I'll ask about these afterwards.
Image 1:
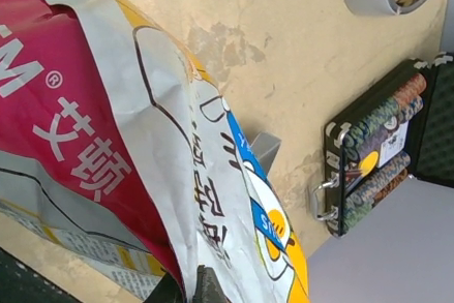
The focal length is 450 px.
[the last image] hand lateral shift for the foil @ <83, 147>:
4.2 cm to the left.
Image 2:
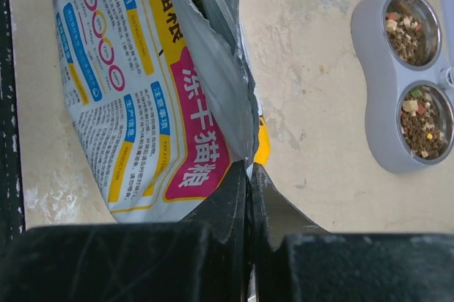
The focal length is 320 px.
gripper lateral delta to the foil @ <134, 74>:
7.2 cm to the left.
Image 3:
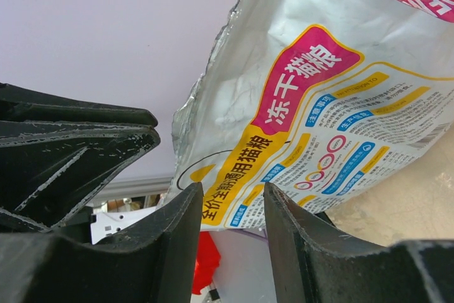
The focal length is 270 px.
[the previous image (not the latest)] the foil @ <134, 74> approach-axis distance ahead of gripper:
7.8 cm.
